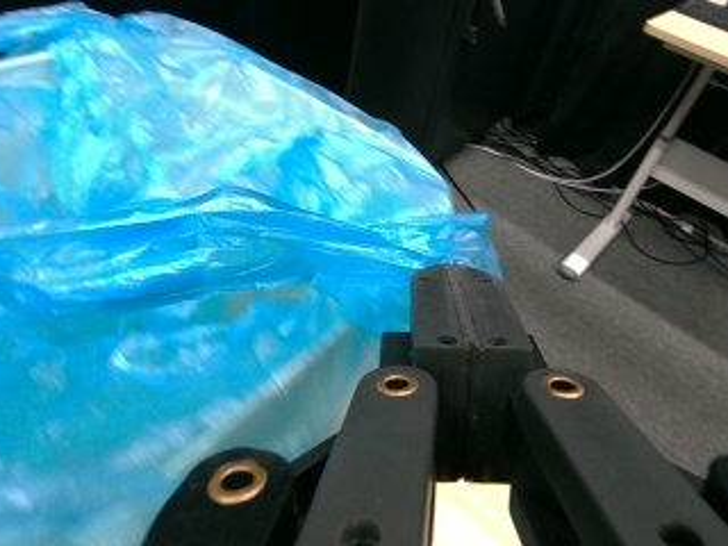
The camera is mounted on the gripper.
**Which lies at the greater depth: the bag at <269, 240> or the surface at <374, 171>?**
The surface at <374, 171>.

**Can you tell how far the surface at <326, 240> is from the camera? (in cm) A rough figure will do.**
15 centimetres.

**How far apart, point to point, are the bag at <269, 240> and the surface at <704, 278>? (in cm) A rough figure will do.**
188 centimetres.

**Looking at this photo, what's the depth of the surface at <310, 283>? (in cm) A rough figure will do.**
16 centimetres.

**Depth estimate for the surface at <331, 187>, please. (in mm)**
174 millimetres.

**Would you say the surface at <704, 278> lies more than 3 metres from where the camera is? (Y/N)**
N.

